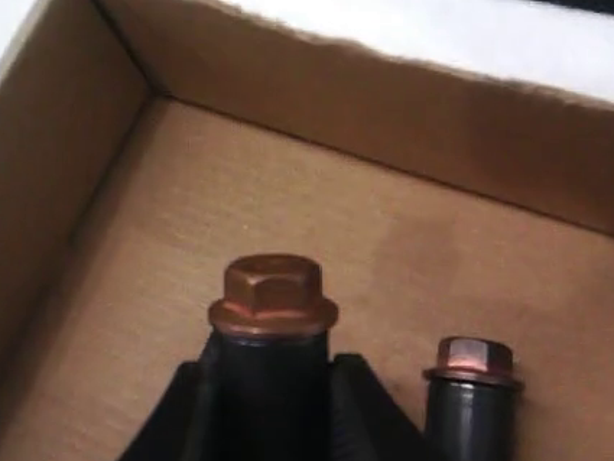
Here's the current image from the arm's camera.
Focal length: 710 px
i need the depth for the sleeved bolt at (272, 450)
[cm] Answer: 10.7
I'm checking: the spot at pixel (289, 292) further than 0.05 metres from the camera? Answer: Yep
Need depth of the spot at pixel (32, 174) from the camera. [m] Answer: 0.187
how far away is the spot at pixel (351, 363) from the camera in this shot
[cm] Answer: 11.7
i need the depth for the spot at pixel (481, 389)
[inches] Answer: 6.6
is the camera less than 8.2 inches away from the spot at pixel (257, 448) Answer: Yep
